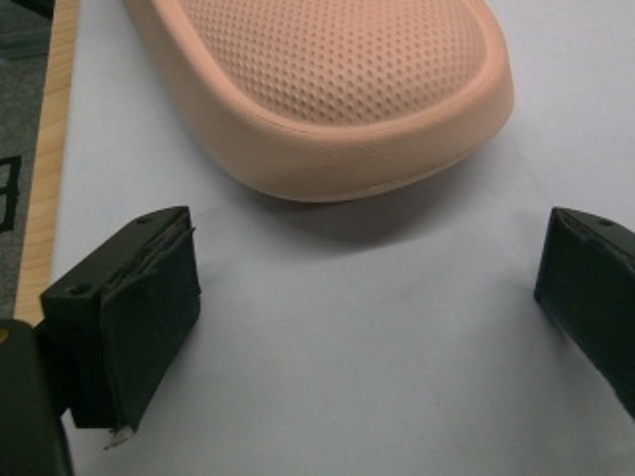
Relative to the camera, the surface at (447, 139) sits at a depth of 9.6 cm.
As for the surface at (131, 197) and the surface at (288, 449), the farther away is the surface at (131, 197).
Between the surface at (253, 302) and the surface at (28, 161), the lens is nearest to the surface at (253, 302).
